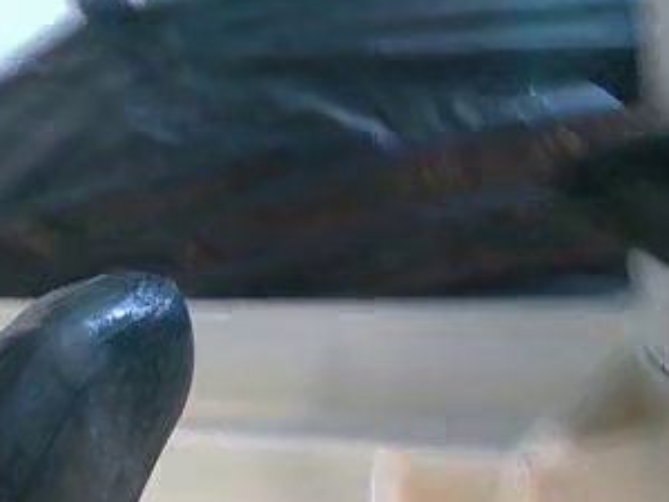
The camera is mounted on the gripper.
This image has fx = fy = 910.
The distance from the camera to the spot at [304, 445] minus the distance to the spot at [520, 491] comes out to 3.1 cm.
distance from the spot at [600, 213] to the spot at [627, 371] is roughly 3.7 cm
Between the spot at [304, 445] and the spot at [520, 491], the distance is 5.4 cm.
The range offset of the spot at [627, 371] beyond the spot at [150, 329] is 9.7 cm.
Relative to the camera, the spot at [600, 213] is deeper than the spot at [52, 447] by 10.4 cm.
As far as I can tell, the spot at [88, 494] is 7.5 cm from the camera.
